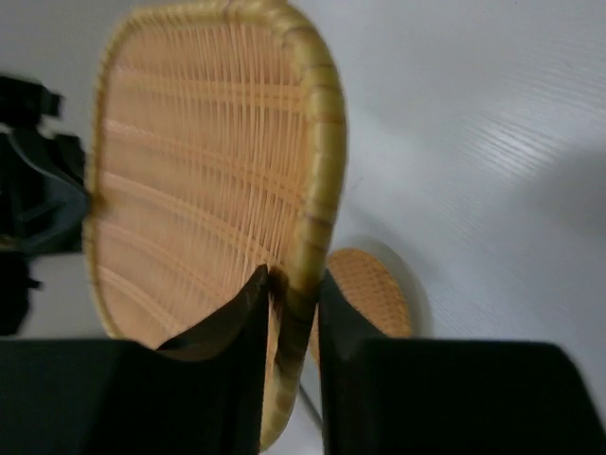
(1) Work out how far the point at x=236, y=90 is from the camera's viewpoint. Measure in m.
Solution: 0.164 m
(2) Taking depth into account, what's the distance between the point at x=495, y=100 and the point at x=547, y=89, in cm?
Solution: 4.2 cm
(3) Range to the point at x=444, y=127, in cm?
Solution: 36.8 cm
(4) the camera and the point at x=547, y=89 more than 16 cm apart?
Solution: Yes
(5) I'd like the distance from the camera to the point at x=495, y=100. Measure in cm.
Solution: 32.8 cm
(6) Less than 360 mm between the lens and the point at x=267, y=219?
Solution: Yes
